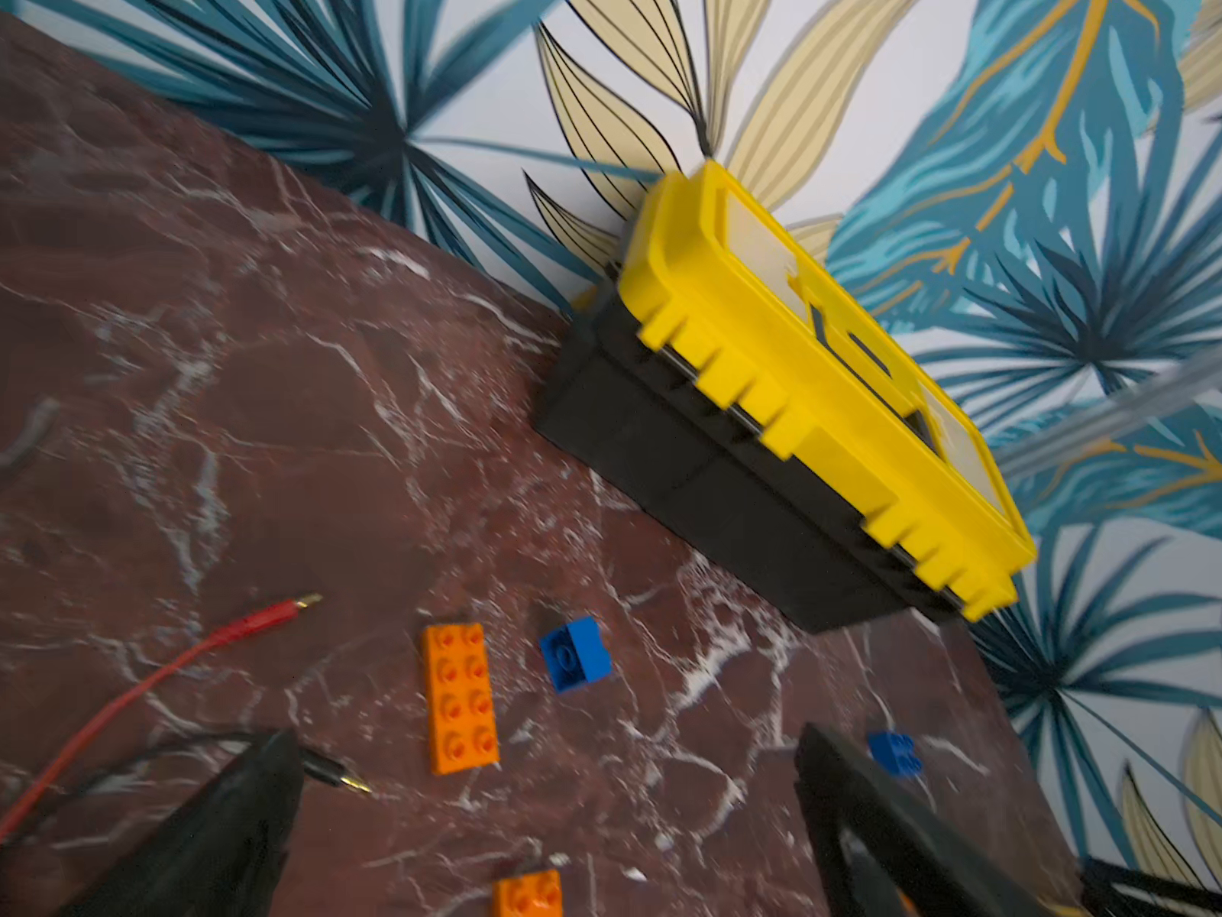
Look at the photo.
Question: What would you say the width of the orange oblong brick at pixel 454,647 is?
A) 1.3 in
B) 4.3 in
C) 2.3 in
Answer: A

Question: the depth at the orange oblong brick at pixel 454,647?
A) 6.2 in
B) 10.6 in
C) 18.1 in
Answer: B

